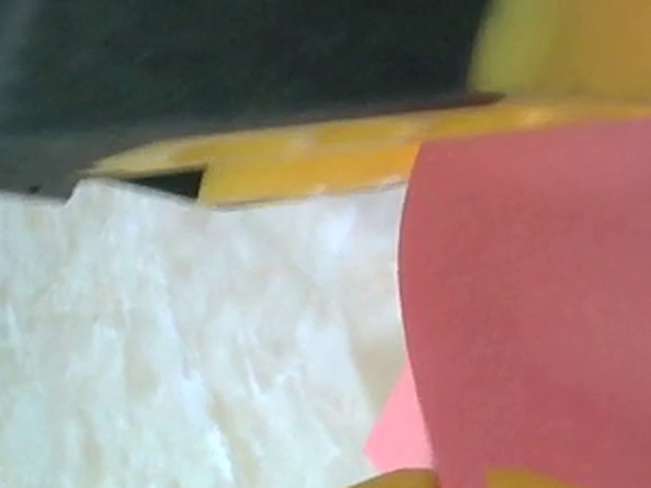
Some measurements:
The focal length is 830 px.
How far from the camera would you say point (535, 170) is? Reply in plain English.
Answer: The distance between the lens and point (535, 170) is 15.1 cm.
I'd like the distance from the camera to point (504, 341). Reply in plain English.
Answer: Seen from the camera, point (504, 341) lies at a depth of 15.2 cm.
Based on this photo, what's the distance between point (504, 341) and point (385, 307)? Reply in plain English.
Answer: The direct distance between point (504, 341) and point (385, 307) works out to 3.5 cm.
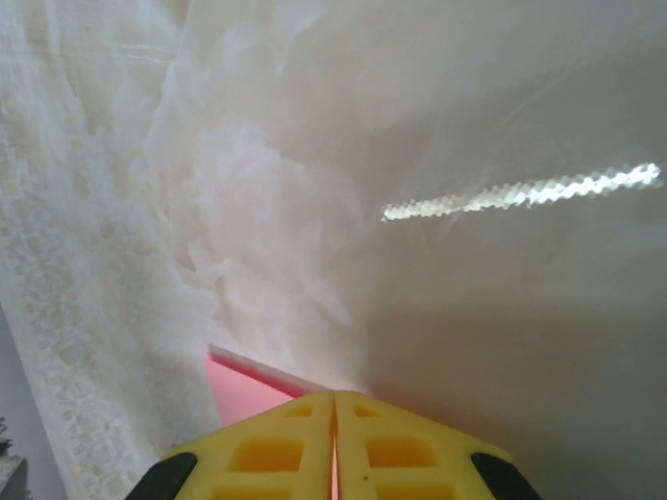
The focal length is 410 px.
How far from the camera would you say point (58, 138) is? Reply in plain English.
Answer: The distance between the lens and point (58, 138) is 20.5 cm.
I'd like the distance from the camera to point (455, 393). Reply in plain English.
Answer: Seen from the camera, point (455, 393) lies at a depth of 8.1 cm.
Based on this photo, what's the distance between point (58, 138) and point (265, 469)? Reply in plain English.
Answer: The direct distance between point (58, 138) and point (265, 469) works out to 20.7 cm.
